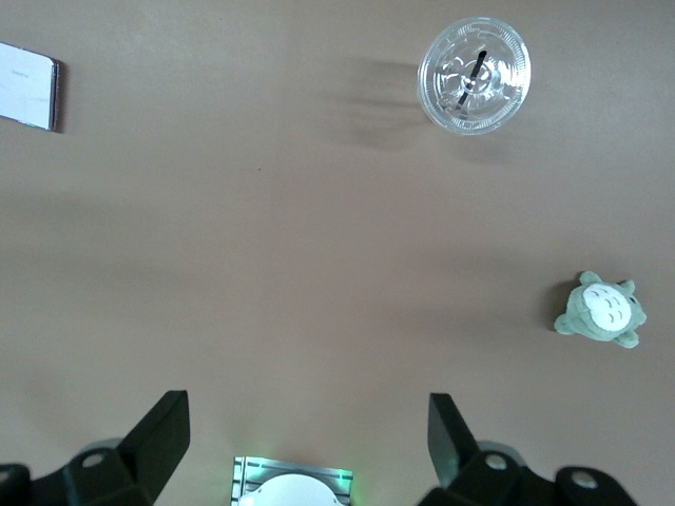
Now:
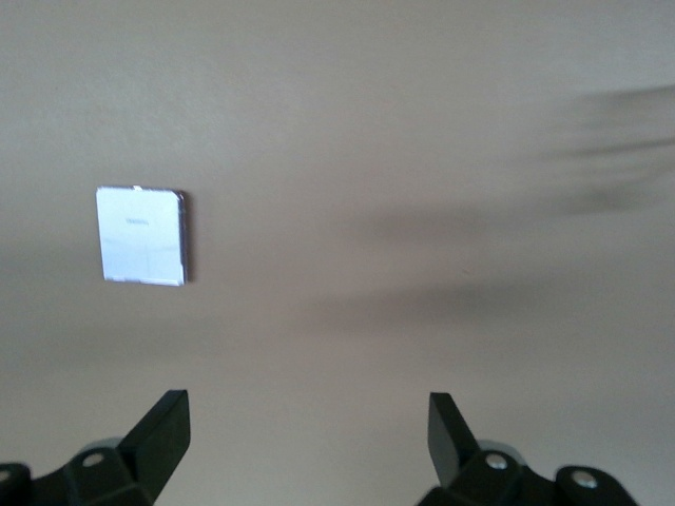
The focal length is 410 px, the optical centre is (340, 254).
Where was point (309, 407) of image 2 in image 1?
[135, 250]
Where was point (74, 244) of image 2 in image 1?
out of view
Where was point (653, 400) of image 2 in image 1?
[385, 299]
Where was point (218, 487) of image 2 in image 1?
[60, 300]
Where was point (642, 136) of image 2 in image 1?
[393, 97]
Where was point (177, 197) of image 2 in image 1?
[53, 64]
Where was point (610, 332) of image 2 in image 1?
[359, 240]
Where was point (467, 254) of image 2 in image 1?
[261, 157]
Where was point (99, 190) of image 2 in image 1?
out of view
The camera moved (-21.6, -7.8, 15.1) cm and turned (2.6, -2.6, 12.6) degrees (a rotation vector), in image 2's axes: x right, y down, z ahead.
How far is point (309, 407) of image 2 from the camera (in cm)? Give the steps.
Same point in image 1: (135, 250)
Lens distortion: small
Without the rotation = (135, 250) rotated by (-2.6, 2.6, -12.6) degrees = (163, 310)
Disparity in x = 163 - 309 = -146 px
Pixels from centre = 163 - 340 = -177 px
Depth = (focal length × move right - pixels from centre × move ahead) / disparity = (410 × (-21.6) - (-177) × 15.1) / (-146) = (-8856 - (-2672.7)) / (-146) = -6183.3 / (-146) = 42.4 cm
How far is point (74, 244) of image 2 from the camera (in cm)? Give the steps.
Same point in image 1: out of view, so can't triangulate
Estimated depth ≈ 38.0 cm
